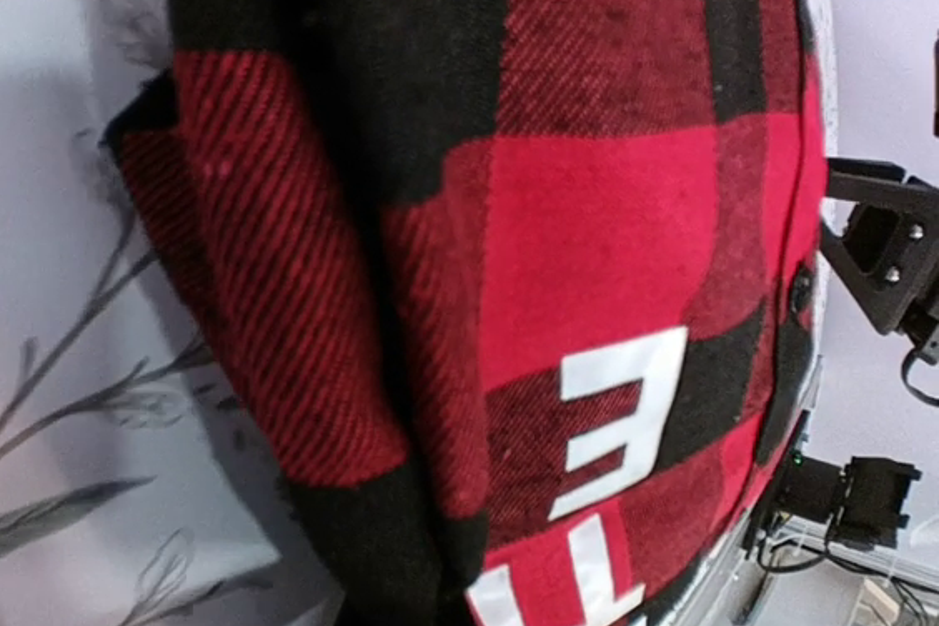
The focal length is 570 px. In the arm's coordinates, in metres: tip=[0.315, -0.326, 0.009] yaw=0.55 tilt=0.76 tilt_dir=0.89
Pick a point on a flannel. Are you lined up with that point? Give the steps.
Flannel: pixel (475, 160)
Where the gripper would land, going straight down: (372, 552)
Error right in the picture: about -0.003 m
Error up in the picture: about 0.071 m
Picture right, in the arm's axes = (cos(yaw), sin(yaw)) = (cos(0.55), sin(0.55)) = (0.853, 0.523)
Picture up, in the arm's axes = (-sin(yaw), cos(yaw)) = (-0.523, 0.853)
Move = error right * picture right + error up * picture up = -0.003 * (0.853, 0.523) + 0.071 * (-0.523, 0.853) = (-0.040, 0.059) m
New position = tip + move = (0.315, -0.326) + (-0.040, 0.059) = (0.275, -0.267) m
Length of the move = sqrt((-0.040)^2 + 0.059^2) = 0.071 m
Lined up (within 0.02 m)? 0.071 >= 0.02, so no
